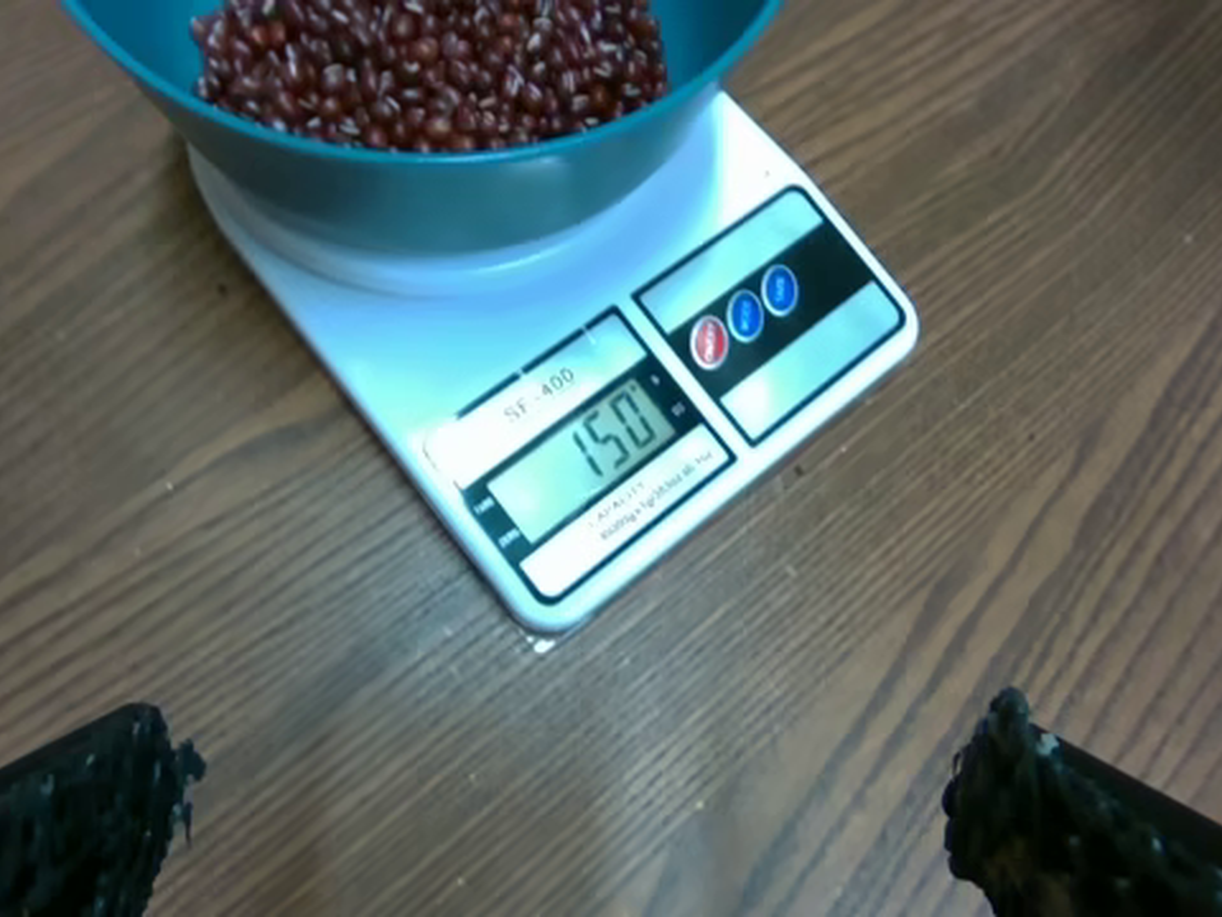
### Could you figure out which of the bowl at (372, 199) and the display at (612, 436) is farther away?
the display

